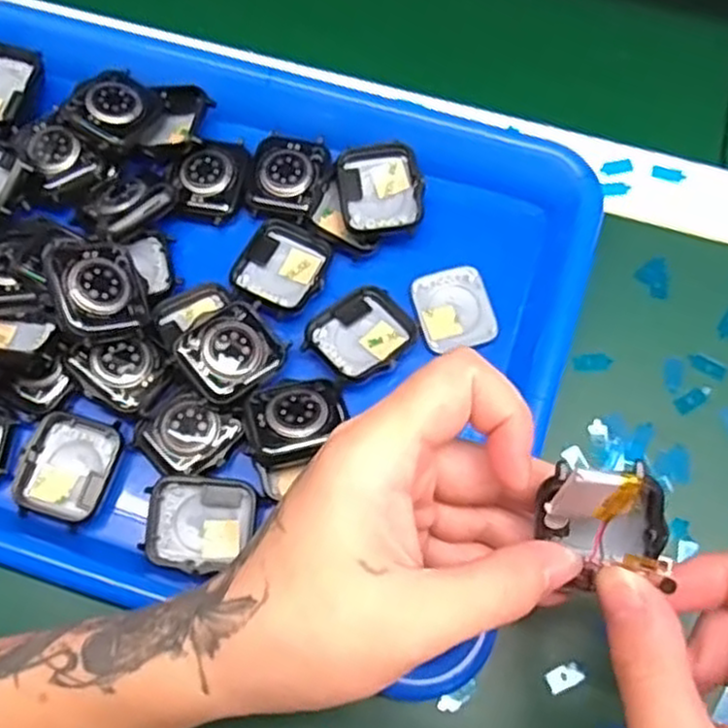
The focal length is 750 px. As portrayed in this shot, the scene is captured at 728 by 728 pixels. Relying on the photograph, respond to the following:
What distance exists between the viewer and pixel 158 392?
32.3 cm

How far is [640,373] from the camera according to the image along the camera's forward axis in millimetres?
338

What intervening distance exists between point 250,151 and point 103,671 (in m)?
0.248

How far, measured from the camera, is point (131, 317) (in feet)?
1.052

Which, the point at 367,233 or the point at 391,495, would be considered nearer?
the point at 391,495

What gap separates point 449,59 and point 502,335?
1.147ft

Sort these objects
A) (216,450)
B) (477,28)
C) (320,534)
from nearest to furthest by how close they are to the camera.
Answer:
(320,534)
(216,450)
(477,28)

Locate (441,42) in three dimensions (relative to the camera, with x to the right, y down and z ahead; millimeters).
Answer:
(60, -251, 599)

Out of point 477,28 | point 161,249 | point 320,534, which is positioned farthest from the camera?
point 477,28

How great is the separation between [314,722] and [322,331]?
163 millimetres

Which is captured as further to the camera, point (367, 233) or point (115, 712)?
point (367, 233)

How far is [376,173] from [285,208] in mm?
45

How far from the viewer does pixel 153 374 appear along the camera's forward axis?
1.064ft

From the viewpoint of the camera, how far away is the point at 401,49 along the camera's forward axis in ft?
1.976

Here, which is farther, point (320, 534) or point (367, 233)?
point (367, 233)

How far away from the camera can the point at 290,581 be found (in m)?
0.207

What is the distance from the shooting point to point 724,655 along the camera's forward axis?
0.223 meters

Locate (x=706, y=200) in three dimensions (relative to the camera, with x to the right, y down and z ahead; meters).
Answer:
(0.166, -0.079, 0.368)

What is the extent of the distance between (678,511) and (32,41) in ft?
1.240

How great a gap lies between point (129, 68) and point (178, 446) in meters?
0.194

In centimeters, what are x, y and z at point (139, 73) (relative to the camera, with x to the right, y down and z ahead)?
(-11.1, -14.2, 37.6)

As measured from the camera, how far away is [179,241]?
35.1cm

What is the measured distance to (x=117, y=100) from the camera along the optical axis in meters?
0.357
